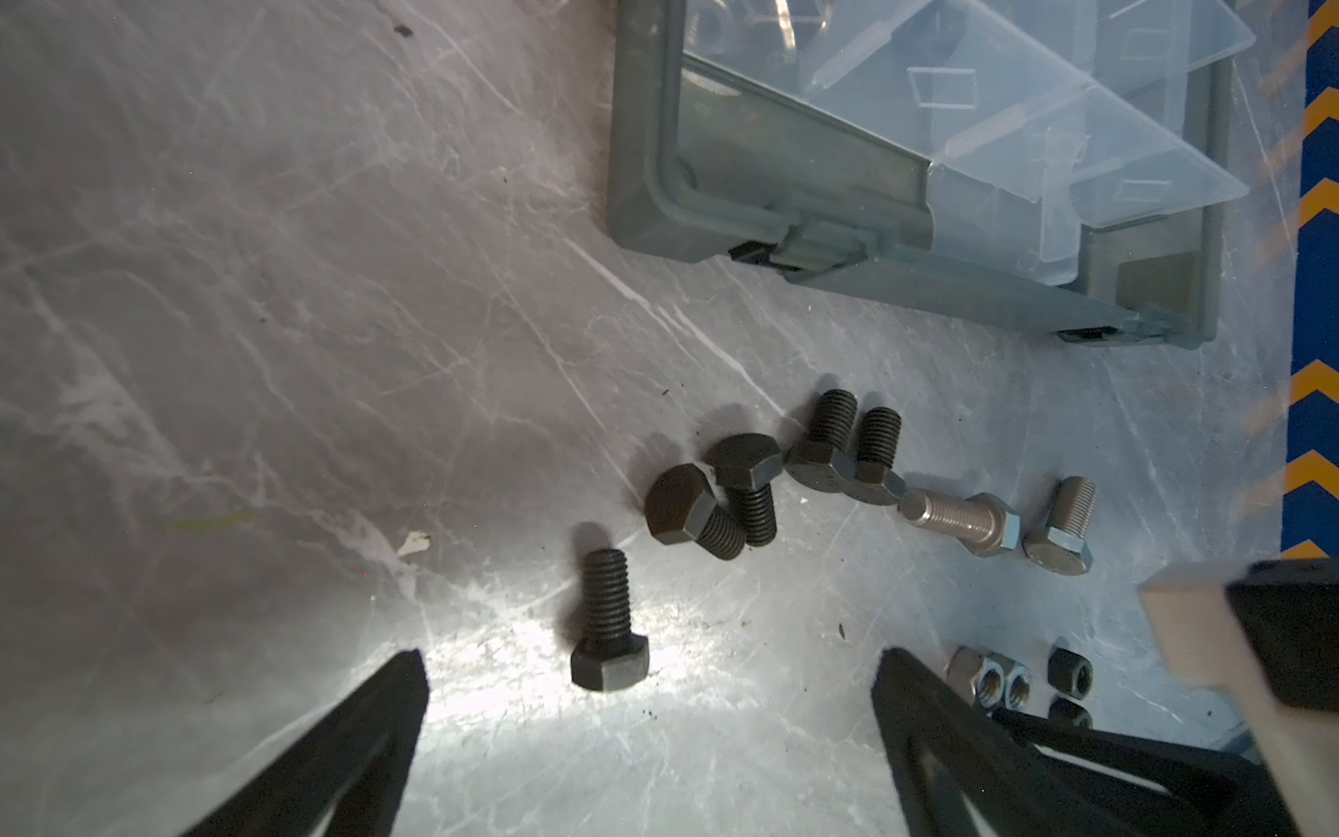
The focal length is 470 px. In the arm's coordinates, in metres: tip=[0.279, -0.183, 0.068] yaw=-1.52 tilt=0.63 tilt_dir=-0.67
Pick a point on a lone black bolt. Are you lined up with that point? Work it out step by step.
Lone black bolt: pixel (608, 626)
Where the gripper would land if lowered vertically: (569, 585)
Error right in the image: about 0.008 m
Error up in the image: about -0.007 m
Image right, in the arm's axes = (cos(yaw), sin(yaw)) = (cos(-1.52), sin(-1.52)) = (0.051, -0.999)
Image up, in the arm's axes = (-sin(yaw), cos(yaw)) = (0.999, 0.051)
Move = error right * image right + error up * image up = 0.008 * (0.051, -0.999) + (-0.007) * (0.999, 0.051) = (-0.007, -0.008) m
New position = tip + move = (0.279, -0.183) + (-0.007, -0.008) = (0.272, -0.191) m
Length of the move = sqrt((-0.007)^2 + (-0.008)^2) = 0.011 m
Lined up (within 0.02 m)? 0.011 < 0.02, so yes
